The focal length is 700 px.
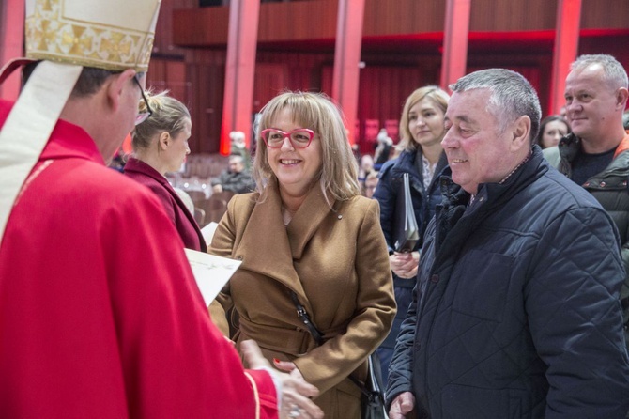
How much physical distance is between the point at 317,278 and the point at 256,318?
21cm

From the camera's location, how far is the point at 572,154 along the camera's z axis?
8.49ft

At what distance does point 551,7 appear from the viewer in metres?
15.2

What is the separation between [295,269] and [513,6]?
1487 centimetres

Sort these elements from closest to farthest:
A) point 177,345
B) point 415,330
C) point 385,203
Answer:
point 177,345
point 415,330
point 385,203

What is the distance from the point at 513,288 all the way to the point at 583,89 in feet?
4.16

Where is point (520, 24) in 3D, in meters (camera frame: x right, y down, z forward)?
(4.58, -4.10, 15.48)

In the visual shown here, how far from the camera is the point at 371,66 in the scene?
2030 cm

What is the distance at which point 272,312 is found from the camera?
2006 mm

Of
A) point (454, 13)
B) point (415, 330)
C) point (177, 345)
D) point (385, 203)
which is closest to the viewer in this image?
point (177, 345)

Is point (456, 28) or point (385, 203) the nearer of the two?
point (385, 203)

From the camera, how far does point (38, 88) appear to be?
1.08 m

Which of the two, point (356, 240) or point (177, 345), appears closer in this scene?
point (177, 345)

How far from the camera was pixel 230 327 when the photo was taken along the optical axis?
7.42 feet

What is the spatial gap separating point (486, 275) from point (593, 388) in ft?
1.08

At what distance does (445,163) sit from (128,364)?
2.21m

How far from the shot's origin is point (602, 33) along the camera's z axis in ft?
50.9

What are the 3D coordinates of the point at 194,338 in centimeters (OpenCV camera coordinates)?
(-19, 20, 109)

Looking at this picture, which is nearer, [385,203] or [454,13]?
[385,203]

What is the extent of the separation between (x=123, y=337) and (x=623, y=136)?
6.86 ft

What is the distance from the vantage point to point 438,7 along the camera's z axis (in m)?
16.0

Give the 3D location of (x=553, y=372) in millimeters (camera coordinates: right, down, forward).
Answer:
(514, 350, 1498)

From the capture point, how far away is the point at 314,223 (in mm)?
2092
